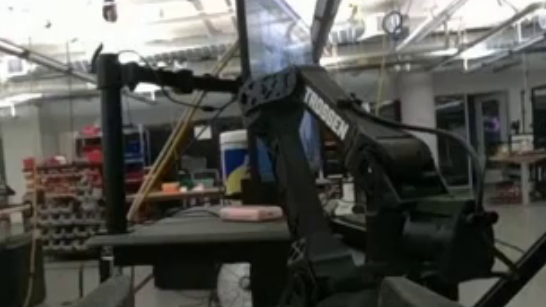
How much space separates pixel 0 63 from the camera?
474.7 centimetres

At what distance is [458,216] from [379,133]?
0.367 ft

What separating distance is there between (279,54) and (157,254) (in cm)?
60.2

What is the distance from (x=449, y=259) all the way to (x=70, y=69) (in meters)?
4.728

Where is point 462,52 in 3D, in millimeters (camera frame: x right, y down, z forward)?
(1489, -790, 4918)

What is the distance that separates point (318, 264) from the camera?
66.5cm

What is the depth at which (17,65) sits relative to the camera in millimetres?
4789

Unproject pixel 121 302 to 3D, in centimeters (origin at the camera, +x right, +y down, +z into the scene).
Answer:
(-2.4, 2.4, 8.9)

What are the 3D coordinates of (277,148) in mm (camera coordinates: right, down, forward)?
(3, -6, 729)

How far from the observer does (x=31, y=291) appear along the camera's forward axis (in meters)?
3.631

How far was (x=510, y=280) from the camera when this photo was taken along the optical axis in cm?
78.2

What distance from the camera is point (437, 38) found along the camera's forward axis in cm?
492.0

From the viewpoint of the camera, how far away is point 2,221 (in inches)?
159.09

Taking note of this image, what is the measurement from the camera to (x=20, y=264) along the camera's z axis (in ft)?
11.986

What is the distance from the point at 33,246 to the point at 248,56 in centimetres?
343.2

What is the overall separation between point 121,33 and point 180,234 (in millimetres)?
3851

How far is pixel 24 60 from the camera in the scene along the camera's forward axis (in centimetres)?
479.4

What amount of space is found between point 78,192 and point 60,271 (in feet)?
2.004
